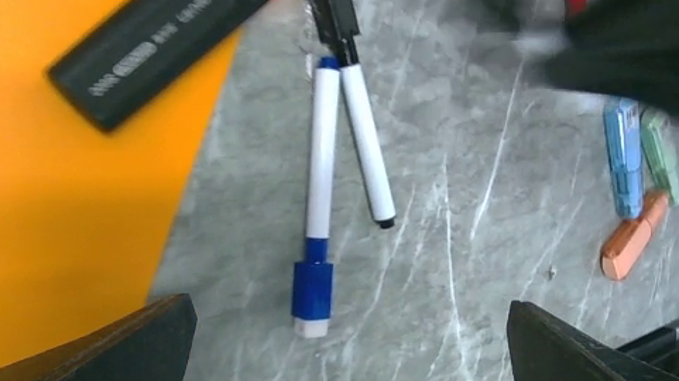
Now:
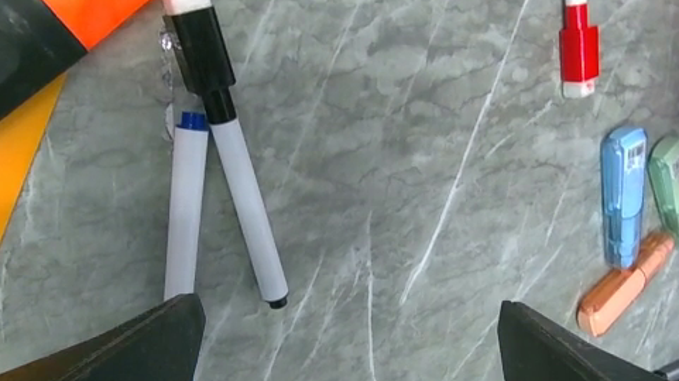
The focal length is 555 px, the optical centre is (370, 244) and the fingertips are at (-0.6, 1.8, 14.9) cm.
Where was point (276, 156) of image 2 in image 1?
[380, 102]
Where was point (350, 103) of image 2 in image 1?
[428, 63]
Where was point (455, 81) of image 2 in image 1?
[497, 50]
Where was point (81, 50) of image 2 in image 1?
out of view
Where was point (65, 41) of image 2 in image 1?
out of view
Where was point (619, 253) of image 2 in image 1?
[627, 205]
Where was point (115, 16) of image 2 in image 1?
out of view
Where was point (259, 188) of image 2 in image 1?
[373, 123]
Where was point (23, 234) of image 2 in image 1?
[210, 152]
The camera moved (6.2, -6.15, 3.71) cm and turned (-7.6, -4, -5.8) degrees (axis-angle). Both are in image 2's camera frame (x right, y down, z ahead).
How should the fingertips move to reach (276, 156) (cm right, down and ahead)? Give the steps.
Same point in image 1: (380, 102)
Lens distortion: small
With the camera's turn undone = (380, 102) rotated by (7.6, 4, 5.8) degrees = (439, 23)
Shift in x = 439 − 276 = 163 px
Pixels from centre = 439 − 370 = 69 px
Depth = (focal length × move right − pixels from centre × move ahead) / shift = (555 × 6.2 − 69 × 3.71) / 163 = (3441 − 255.99) / 163 = 3185.01 / 163 = 19.5 cm
Right of the camera = (x − centre x) × depth / focal length = (276 − 370) × 19.5 / 555 = -3.3 cm
Down from the camera = (y − centre y) × depth / focal length = (156 − 244) × 19.5 / 555 = -3.1 cm
Offset = (right, down, depth) − fingertips = (-3.3, -3.1, 19.5) − (-0.6, 1.8, 14.9) = (-2.7, -4.9, 4.6) cm
Between the fingers? no
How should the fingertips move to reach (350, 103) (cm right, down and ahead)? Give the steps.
Same point in image 1: (428, 63)
Lens distortion: small
With the camera's turn undone = (428, 63) rotated by (7.6, 4, 5.8) degrees = (495, -16)
Shift in x = 495 − 350 = 145 px
Pixels from centre = 495 − 370 = 125 px
Depth = (focal length × move right − pixels from centre × move ahead) / shift = (555 × 6.2 − 125 × 3.71) / 145 = (3441 − 463.75) / 145 = 2977.25 / 145 = 20.5 cm
Right of the camera = (x − centre x) × depth / focal length = (350 − 370) × 20.5 / 555 = -0.7 cm
Down from the camera = (y − centre y) × depth / focal length = (103 − 244) × 20.5 / 555 = -5.2 cm
Offset = (right, down, depth) − fingertips = (-0.7, -5.2, 20.5) − (-0.6, 1.8, 14.9) = (-0.1, -7.0, 5.6) cm
Between the fingers? no
